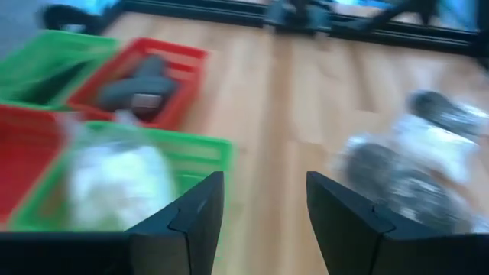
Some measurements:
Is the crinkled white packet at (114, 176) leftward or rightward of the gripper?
Left.
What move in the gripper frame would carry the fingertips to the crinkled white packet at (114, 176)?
Left: 4.4 inches, down: 1.4 inches, forward: 2.8 inches.
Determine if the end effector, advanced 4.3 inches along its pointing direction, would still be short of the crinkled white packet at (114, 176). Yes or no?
No.
